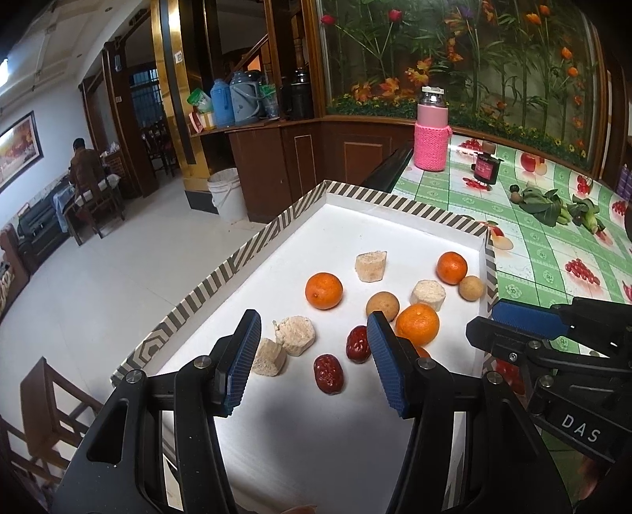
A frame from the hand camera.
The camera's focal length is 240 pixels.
Measured from the camera, point 190,154 is 1.74 meters away.
The vector from point 238,377 to point 355,156 has a length of 1.44 meters.
The depth at point 355,156 is 1.33 meters.
